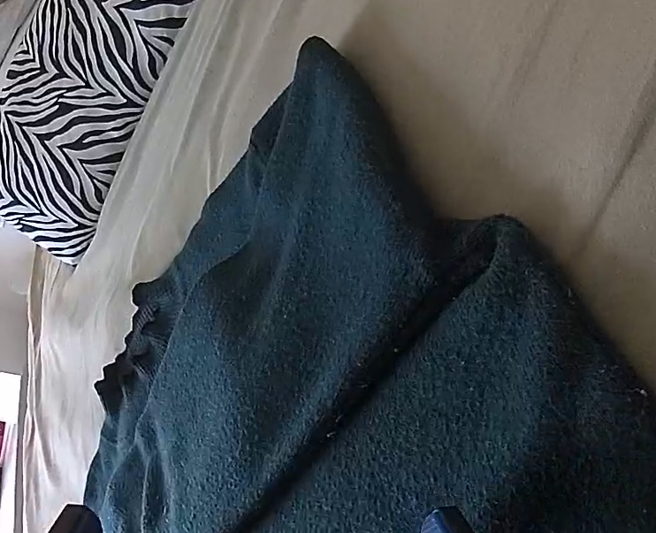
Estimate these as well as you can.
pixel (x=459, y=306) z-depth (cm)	14.7
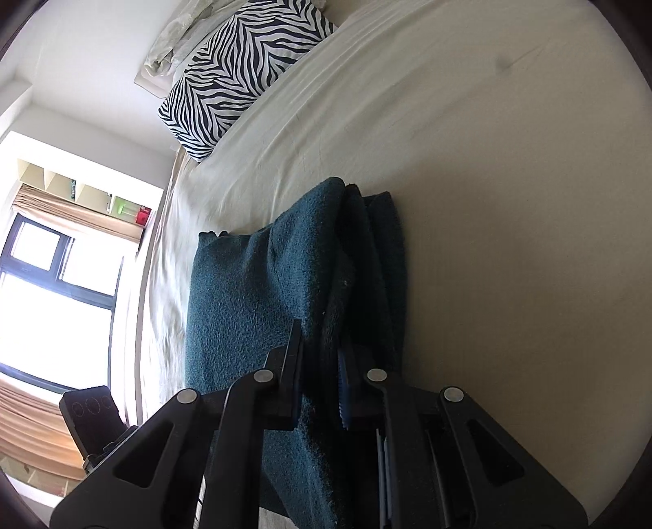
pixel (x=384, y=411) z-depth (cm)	6.0
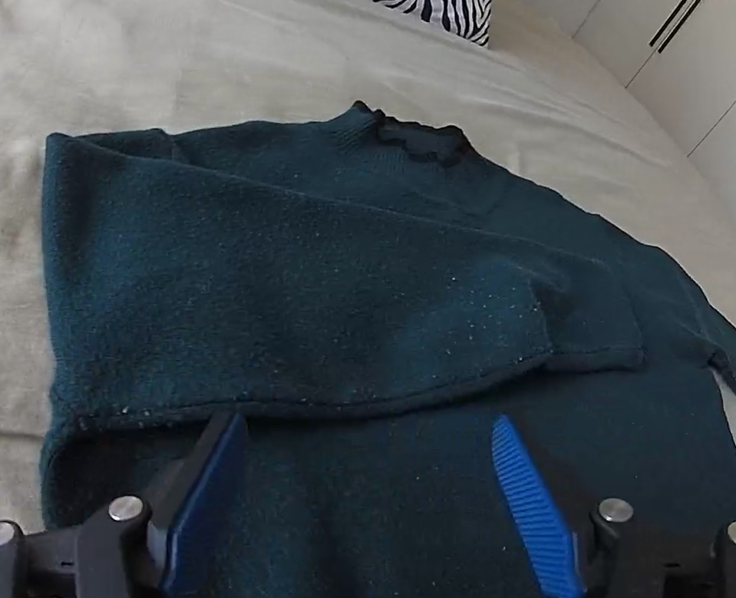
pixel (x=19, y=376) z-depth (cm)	13.9
